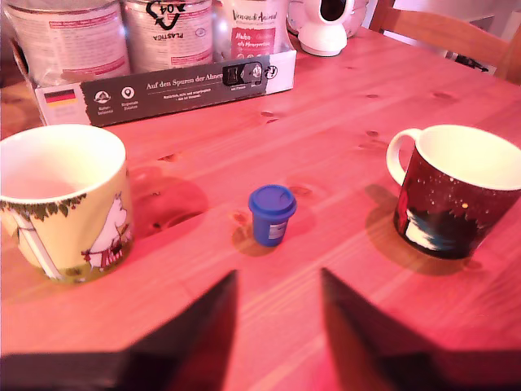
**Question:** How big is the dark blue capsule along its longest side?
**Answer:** 1.9 in

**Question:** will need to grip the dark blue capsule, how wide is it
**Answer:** 1.2 in

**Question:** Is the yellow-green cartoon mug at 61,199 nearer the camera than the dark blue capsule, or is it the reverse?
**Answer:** the yellow-green cartoon mug

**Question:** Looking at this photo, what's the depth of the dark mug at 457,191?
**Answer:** 9.8 in

